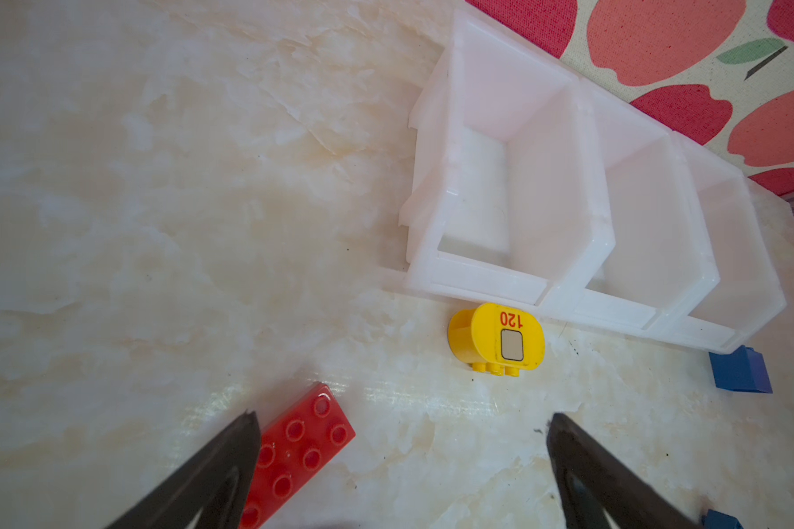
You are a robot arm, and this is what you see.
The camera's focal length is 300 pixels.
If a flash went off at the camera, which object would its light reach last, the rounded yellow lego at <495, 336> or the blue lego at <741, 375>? The blue lego.
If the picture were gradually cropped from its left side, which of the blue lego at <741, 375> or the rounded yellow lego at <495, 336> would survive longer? The blue lego.
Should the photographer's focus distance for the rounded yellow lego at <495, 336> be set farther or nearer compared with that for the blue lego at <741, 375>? Nearer.
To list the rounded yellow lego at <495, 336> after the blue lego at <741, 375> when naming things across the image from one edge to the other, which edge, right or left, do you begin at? Right.
